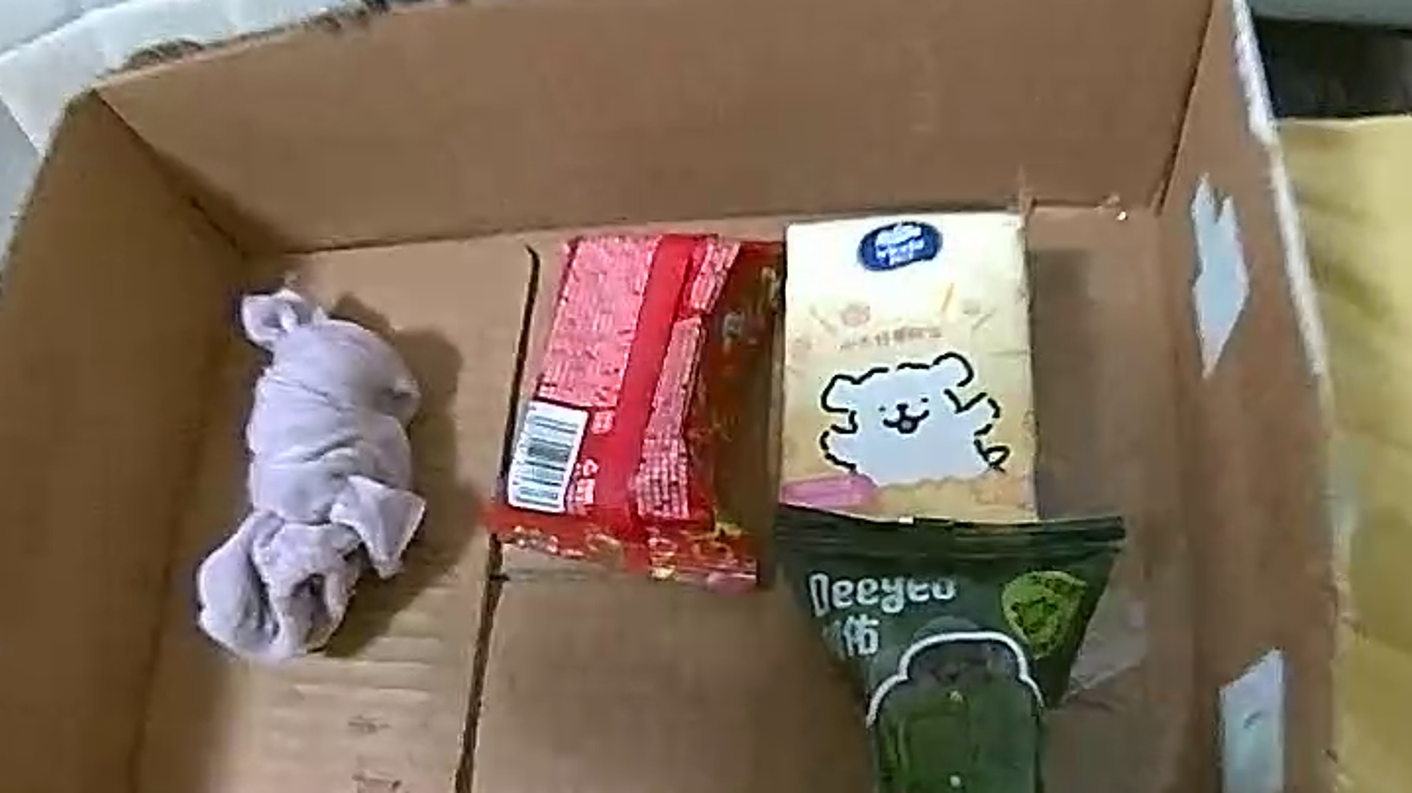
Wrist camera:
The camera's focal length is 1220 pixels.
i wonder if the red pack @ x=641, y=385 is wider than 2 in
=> Yes.
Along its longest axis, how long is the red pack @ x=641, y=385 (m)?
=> 0.10
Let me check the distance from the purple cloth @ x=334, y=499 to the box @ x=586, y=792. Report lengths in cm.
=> 11
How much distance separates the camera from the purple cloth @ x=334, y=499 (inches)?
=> 12
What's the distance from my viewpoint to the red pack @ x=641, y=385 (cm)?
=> 33
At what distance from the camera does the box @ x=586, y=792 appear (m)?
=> 0.32
